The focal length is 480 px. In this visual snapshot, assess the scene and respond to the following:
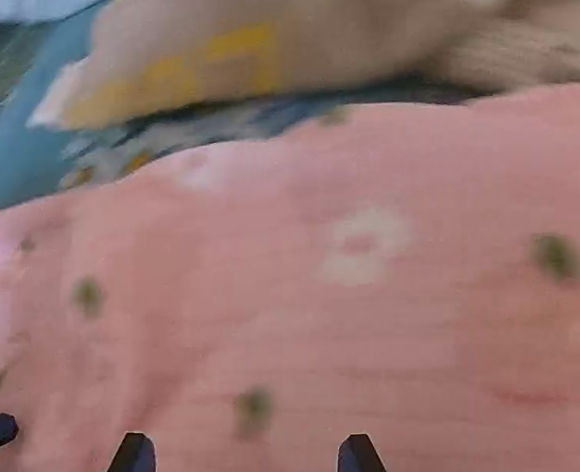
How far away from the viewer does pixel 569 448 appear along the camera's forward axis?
11.2 cm

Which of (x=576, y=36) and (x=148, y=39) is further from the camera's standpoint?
(x=148, y=39)

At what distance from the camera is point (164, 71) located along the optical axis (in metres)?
0.306

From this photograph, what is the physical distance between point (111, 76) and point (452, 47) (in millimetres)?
243

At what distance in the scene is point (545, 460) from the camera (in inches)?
4.45

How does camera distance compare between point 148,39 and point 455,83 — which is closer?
point 455,83

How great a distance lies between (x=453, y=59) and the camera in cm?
22.8

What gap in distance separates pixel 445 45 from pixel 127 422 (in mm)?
239

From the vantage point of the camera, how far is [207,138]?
310mm

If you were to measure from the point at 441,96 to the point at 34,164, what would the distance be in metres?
0.349

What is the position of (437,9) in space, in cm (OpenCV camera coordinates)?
(7.6, -11.7, 21.6)

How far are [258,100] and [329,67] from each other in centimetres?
6.1

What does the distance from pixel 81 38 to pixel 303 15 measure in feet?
1.138

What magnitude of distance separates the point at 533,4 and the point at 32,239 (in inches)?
14.17

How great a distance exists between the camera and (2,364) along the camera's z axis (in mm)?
261

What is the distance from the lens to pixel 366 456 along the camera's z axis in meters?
0.095

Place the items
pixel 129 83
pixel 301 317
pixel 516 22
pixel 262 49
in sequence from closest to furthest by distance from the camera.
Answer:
pixel 301 317 < pixel 516 22 < pixel 262 49 < pixel 129 83

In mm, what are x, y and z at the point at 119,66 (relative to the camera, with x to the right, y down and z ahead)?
(-122, -131, 325)

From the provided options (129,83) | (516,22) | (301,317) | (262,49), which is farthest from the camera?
(129,83)

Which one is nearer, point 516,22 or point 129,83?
point 516,22

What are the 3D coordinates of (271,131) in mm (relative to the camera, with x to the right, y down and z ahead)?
(-10, -65, 289)

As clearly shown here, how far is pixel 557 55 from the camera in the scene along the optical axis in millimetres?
191

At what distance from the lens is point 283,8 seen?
25.1 cm
